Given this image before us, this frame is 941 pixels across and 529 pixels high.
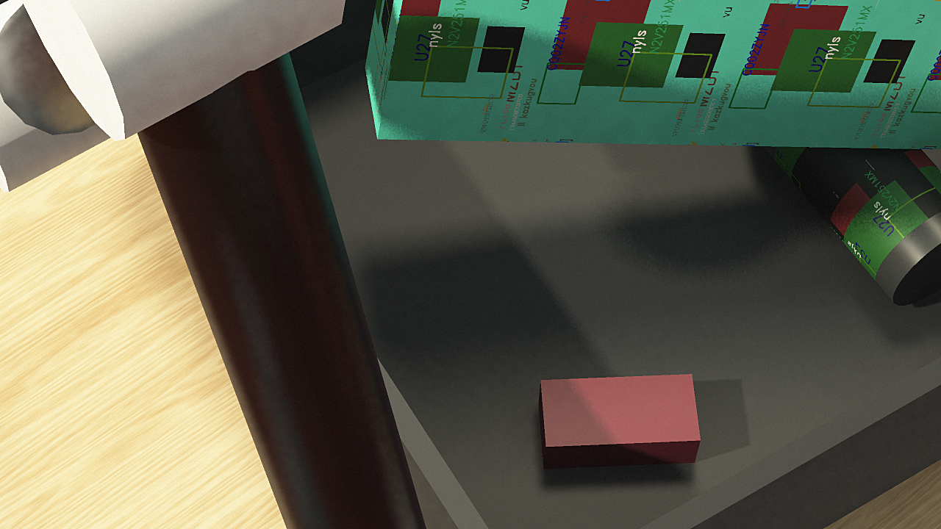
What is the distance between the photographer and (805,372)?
982 mm

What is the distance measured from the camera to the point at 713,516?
81.2 centimetres

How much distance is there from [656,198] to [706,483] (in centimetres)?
18.1

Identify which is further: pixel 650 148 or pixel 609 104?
pixel 650 148

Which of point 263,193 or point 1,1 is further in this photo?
point 1,1

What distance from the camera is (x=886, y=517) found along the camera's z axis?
940 millimetres

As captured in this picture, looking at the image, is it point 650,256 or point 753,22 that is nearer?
point 753,22

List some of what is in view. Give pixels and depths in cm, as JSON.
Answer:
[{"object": "block", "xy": [618, 421], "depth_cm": 93.5}]

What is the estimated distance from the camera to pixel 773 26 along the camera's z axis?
892 mm

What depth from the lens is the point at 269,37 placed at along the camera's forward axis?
0.499 m

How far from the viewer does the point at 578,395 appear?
0.942 meters

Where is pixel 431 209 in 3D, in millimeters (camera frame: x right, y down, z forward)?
(-23, -31, 1034)

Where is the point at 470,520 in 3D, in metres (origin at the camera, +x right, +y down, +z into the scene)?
(0.000, 0.115, 0.807)

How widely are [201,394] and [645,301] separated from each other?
25.0 centimetres

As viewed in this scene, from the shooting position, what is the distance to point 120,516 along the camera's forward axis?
936mm

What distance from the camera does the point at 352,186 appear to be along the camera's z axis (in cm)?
104.2

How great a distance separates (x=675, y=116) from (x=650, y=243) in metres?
0.115
